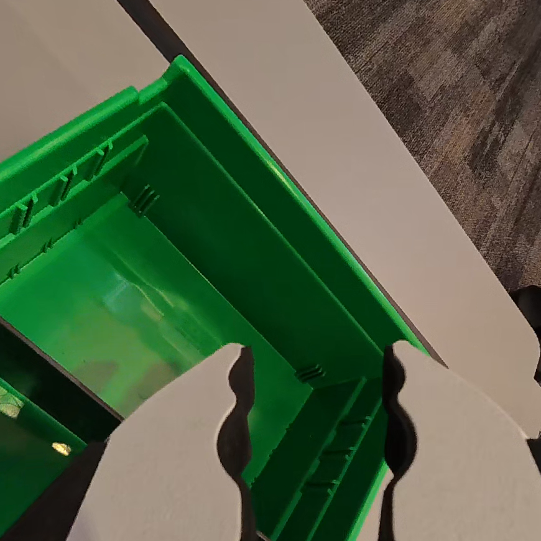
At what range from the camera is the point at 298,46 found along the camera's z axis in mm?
487

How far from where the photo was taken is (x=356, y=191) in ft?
1.529

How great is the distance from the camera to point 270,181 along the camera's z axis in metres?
0.276

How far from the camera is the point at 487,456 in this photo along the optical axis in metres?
0.081

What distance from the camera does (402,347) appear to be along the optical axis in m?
0.119

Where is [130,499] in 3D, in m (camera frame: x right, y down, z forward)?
(-0.023, 0.037, 0.078)

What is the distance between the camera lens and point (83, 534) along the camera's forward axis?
0.236 feet

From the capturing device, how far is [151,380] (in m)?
0.300

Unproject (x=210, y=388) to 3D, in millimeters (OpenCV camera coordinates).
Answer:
(-13, 26, 108)

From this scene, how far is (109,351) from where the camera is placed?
29.4cm

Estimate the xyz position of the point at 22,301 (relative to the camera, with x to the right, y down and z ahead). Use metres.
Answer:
(-0.129, 0.020, 0.280)

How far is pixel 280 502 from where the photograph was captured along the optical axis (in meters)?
0.273
